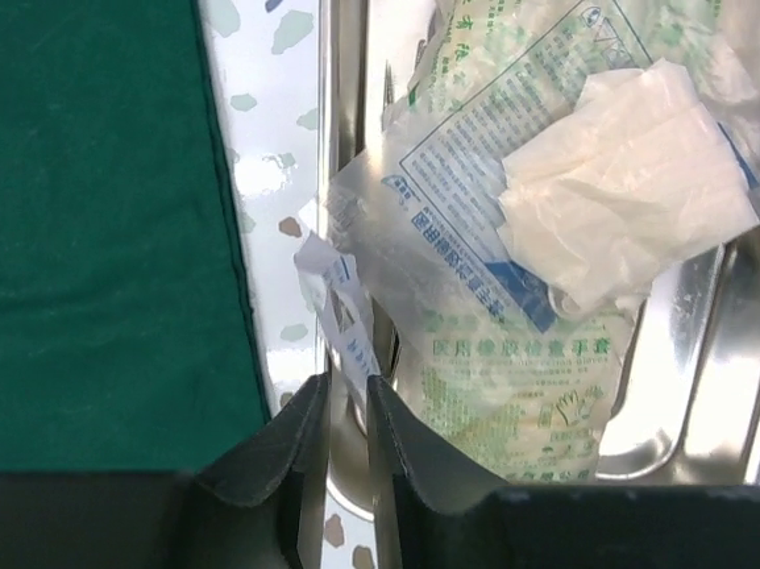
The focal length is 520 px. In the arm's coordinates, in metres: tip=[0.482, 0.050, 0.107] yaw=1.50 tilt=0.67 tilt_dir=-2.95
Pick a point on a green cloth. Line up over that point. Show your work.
Green cloth: at (87, 343)
Spot straight below the gripper: (353, 375)
Offset right in the picture ~ -0.158 m
Offset up in the picture ~ -0.019 m, ignoring height (the point only appears above the landing spot because of the viewpoint)
Picture right, in the arm's axes = (cos(yaw), sin(yaw)) = (cos(1.50), sin(1.50)) = (0.071, 0.997)
Picture up, in the arm's axes = (-sin(yaw), cos(yaw)) = (-0.997, 0.071)
Move = offset right * picture right + offset up * picture up = -0.158 * (0.071, 0.997) + (-0.019) * (-0.997, 0.071) = (0.008, -0.159) m
Goal = tip + move = (0.482, 0.050) + (0.008, -0.159) = (0.490, -0.109) m
Length of the move = sqrt(0.008**2 + (-0.159)**2) = 0.159 m
Lined up to begin with (within 0.02 m)? 0.159 >= 0.02, so no
